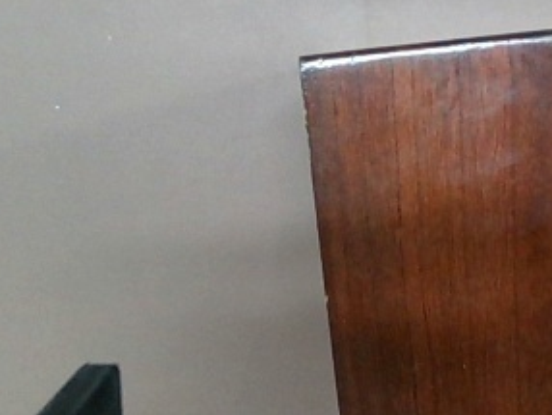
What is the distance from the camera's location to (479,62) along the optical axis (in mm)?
333

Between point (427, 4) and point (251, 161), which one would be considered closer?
point (427, 4)

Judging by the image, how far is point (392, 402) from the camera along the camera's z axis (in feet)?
1.200

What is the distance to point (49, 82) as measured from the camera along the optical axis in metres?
0.576

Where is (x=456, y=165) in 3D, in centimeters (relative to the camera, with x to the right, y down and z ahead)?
(8.4, -2.0, 34.2)

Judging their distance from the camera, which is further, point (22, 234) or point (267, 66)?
point (22, 234)

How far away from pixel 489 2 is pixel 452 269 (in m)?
0.262

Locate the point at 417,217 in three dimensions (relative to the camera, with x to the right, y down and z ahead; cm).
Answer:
(6.7, 0.5, 34.9)

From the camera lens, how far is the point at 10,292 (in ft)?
1.992

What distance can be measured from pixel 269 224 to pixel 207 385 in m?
0.132

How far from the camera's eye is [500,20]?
0.528 metres

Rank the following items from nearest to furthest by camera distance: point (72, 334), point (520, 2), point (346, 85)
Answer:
point (346, 85) → point (520, 2) → point (72, 334)

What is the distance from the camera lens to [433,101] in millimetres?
339

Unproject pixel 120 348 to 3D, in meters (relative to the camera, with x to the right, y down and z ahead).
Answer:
(-0.115, 0.105, 0.604)

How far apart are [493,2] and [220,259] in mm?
280

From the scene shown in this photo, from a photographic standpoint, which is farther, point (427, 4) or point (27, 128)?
point (27, 128)

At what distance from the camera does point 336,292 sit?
1.181 ft

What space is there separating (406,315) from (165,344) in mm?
286

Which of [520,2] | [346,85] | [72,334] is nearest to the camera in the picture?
[346,85]

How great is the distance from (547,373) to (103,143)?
0.365 m

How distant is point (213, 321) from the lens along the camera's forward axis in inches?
23.30

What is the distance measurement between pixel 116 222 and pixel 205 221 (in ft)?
0.219

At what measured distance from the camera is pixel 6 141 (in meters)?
0.588
